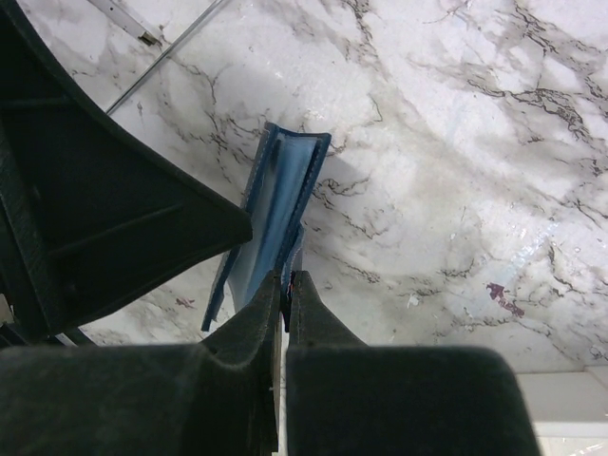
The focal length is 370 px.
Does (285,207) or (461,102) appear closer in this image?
(285,207)

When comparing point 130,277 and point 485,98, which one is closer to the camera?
point 130,277

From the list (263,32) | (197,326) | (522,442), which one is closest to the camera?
(522,442)

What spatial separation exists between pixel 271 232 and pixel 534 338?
163mm

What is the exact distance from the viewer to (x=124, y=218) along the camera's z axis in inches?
4.92

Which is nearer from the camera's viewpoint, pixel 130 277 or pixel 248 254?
pixel 130 277

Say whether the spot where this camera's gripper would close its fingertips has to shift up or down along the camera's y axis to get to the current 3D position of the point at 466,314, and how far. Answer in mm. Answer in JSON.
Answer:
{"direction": "down", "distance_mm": 30}

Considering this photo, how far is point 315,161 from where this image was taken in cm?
16.5

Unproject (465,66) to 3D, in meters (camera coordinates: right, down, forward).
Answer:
(0.088, -0.092, 0.205)

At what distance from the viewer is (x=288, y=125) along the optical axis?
0.231m

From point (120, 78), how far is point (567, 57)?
0.274 meters

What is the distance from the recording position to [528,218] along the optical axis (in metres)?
0.205

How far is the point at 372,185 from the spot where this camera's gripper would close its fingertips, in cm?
9.8

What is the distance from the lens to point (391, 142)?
0.218m

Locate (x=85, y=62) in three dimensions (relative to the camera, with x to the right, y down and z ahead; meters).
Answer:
(-0.156, -0.119, 0.260)

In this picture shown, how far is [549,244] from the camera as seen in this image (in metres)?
0.204

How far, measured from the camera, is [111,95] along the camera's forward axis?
258 mm

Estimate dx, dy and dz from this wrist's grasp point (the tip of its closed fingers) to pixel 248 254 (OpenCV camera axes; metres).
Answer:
(-0.021, -0.009, 0.024)

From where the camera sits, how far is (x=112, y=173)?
119mm

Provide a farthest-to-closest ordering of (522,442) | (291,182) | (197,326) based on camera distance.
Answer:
(197,326) > (291,182) > (522,442)

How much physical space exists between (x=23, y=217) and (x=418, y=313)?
7.77 inches

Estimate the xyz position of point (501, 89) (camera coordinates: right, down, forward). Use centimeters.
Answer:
(10.6, -7.7, 20.2)

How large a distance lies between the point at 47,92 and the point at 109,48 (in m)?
0.191

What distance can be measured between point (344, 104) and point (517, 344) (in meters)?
0.172

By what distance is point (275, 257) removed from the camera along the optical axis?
0.164 m

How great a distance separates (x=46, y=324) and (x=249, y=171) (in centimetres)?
15.5

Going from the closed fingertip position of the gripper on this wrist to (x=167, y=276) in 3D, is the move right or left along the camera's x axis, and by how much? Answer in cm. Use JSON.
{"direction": "left", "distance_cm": 4.5}
